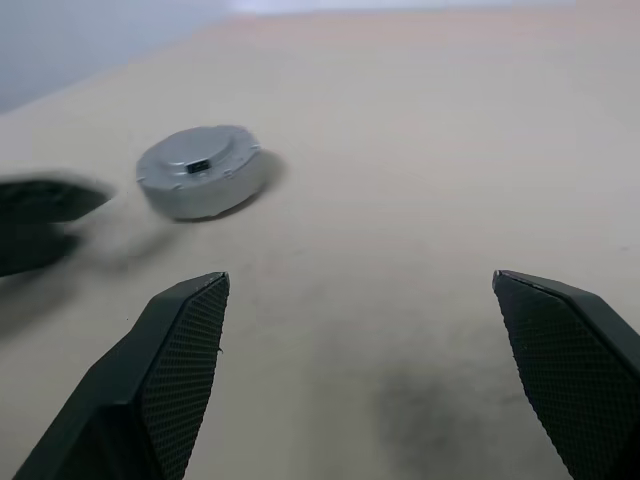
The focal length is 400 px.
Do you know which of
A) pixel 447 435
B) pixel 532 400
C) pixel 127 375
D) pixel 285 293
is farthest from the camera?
pixel 285 293

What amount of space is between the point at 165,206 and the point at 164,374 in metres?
0.215

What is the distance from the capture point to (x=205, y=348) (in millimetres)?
84

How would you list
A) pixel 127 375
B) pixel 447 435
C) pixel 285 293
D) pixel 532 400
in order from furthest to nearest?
pixel 285 293 → pixel 447 435 → pixel 532 400 → pixel 127 375

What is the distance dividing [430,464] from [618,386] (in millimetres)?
82

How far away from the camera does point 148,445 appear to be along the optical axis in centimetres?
6.0

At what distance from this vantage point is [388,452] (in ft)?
0.430

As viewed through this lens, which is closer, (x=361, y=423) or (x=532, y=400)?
(x=532, y=400)

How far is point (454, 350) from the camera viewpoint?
0.509 feet

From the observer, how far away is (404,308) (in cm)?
17.7

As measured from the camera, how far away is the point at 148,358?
0.207ft

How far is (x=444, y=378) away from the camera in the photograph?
0.484ft

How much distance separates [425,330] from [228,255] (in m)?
0.122

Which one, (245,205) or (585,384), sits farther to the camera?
(245,205)

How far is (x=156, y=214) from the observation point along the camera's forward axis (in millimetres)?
275

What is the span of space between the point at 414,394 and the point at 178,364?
0.338 feet

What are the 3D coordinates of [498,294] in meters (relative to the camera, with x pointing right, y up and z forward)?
(0.047, -0.014, 0.101)

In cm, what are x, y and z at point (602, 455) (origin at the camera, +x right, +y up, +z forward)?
(4.8, -3.6, 6.4)

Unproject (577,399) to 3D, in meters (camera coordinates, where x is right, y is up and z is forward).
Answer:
(0.047, -0.029, 0.070)

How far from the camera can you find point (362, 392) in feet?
0.488

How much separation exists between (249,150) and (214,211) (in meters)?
0.047

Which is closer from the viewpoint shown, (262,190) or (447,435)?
(447,435)
